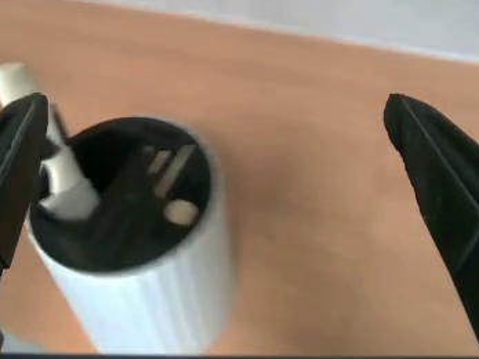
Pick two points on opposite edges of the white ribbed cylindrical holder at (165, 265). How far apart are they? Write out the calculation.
True span: about 13.7 cm
Edges: (75, 310), (227, 236)
Span in pixels = sqrt((227 - 75)^2 + (310 - 236)^2) = 169 px
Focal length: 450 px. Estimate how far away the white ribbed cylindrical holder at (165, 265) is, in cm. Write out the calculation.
Distance from the camera = focal length * true span / span in pixels = 450 * 13.7 / 169 = 36.5 cm
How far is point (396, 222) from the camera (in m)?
0.55
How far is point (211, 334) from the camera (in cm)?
44.0
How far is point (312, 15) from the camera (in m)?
0.81
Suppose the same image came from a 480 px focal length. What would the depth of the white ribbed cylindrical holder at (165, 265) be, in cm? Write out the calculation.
Distance from the camera = focal length * true span / span in pixels = 480 * 13.7 / 169 = 38.9 cm
